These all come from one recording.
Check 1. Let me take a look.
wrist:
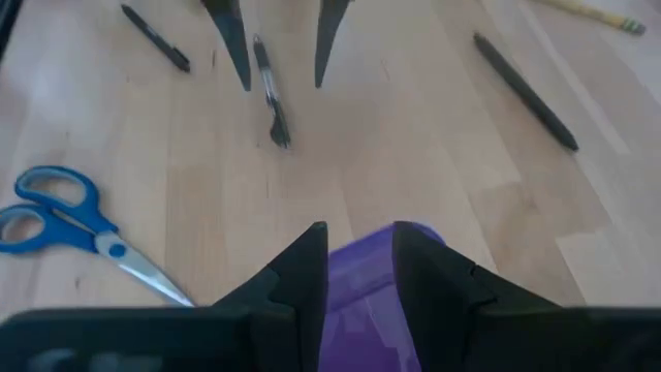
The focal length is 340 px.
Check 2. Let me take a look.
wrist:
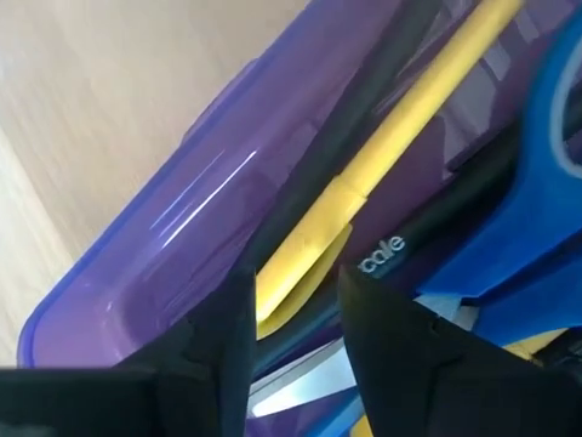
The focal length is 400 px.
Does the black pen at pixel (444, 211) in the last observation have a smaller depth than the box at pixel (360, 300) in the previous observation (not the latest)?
Yes.

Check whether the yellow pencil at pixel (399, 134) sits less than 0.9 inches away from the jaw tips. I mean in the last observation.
No.

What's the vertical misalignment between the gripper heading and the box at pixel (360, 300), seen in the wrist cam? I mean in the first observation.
3.8 inches down.

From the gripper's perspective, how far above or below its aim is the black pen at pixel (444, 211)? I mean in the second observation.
0.8 inches up.

